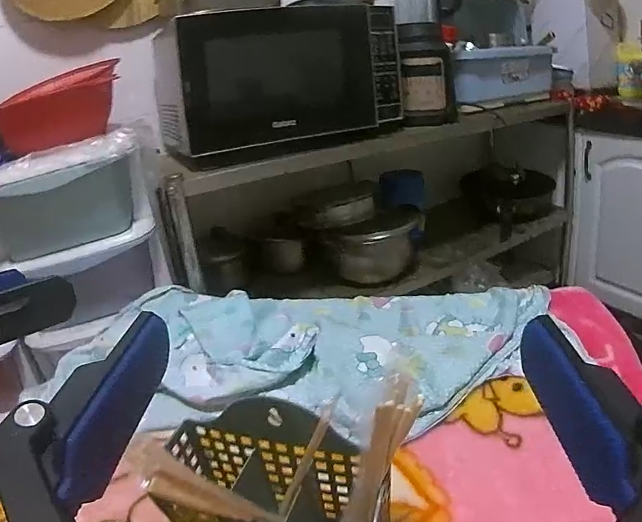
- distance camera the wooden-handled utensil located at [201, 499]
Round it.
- 25 cm.
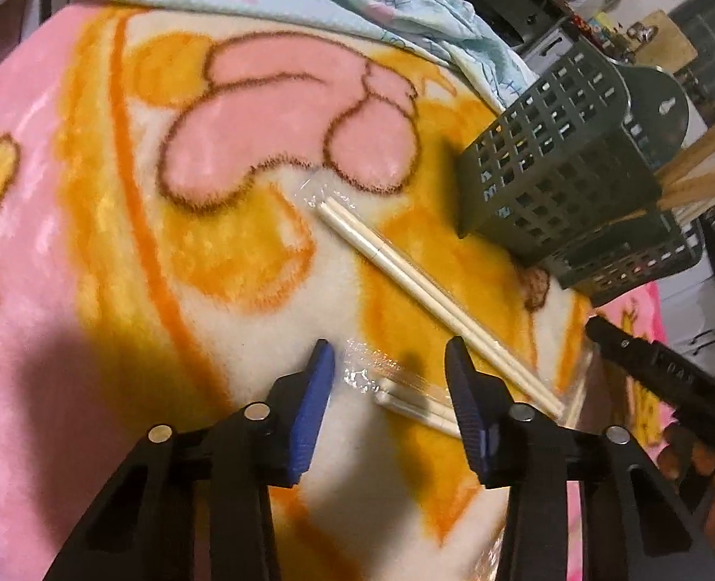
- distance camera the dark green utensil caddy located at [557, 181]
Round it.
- 13 cm.
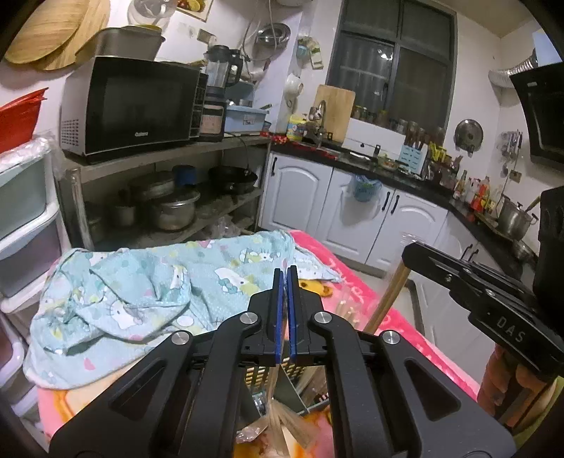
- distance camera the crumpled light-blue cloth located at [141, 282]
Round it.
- 34 cm.
